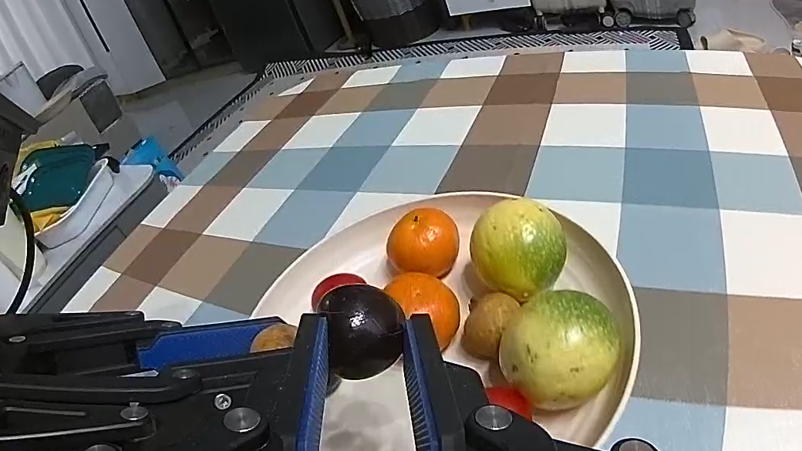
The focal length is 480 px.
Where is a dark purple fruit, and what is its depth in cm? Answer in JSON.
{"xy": [361, 332], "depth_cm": 12.5}
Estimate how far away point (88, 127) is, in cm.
143.2
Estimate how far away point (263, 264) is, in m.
0.36
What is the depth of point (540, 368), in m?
0.17
